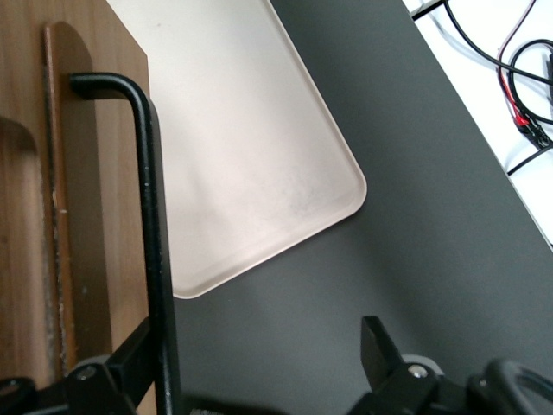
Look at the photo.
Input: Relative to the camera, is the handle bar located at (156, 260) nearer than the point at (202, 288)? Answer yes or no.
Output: Yes
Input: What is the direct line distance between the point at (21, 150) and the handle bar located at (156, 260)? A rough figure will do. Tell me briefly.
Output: ~62 millimetres
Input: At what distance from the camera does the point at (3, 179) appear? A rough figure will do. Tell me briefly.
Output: Around 114 millimetres.
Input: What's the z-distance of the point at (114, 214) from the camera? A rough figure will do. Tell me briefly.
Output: Around 170 millimetres.
